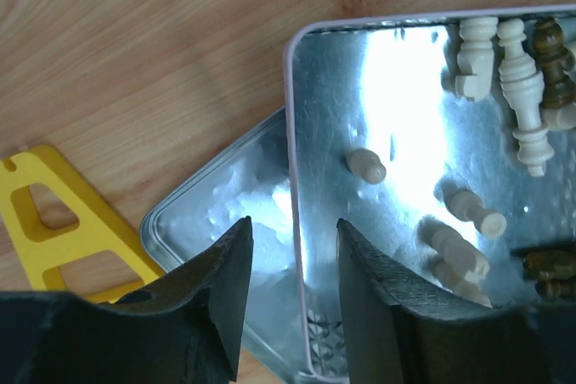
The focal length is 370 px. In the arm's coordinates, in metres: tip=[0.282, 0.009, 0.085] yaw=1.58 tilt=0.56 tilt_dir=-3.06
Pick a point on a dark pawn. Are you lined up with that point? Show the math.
Dark pawn: at (547, 42)
Spot straight below the gripper: (299, 180)
Offset right in the picture ~ 0.116 m
Offset up in the picture ~ 0.074 m
Picture right, in the arm's axes = (cos(yaw), sin(yaw)) = (cos(1.58), sin(1.58)) = (-0.009, 1.000)
Picture up, in the arm's axes = (-sin(yaw), cos(yaw)) = (-1.000, -0.009)
Move = offset right * picture right + offset up * picture up = 0.116 * (-0.009, 1.000) + 0.074 * (-1.000, -0.009) = (-0.075, 0.115) m
Goal = tip + move = (0.282, 0.009) + (-0.075, 0.115) = (0.207, 0.124) m
Length of the move = sqrt((-0.075)**2 + 0.115**2) = 0.137 m
Lined up (within 0.02 m)? 0.137 >= 0.02, so no
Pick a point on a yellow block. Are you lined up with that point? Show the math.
Yellow block: at (49, 248)
Spot straight below the gripper: (299, 180)
Offset right in the picture ~ -0.149 m
Offset up in the picture ~ -0.048 m
Picture right, in the arm's axes = (cos(yaw), sin(yaw)) = (cos(1.58), sin(1.58)) = (-0.009, 1.000)
Picture up, in the arm's axes = (-sin(yaw), cos(yaw)) = (-1.000, -0.009)
Move = offset right * picture right + offset up * picture up = -0.149 * (-0.009, 1.000) + (-0.048) * (-1.000, -0.009) = (0.049, -0.149) m
Goal = tip + move = (0.282, 0.009) + (0.049, -0.149) = (0.331, -0.140) m
Length of the move = sqrt(0.049**2 + (-0.149)**2) = 0.157 m
Lined up (within 0.02 m)? 0.157 >= 0.02, so no
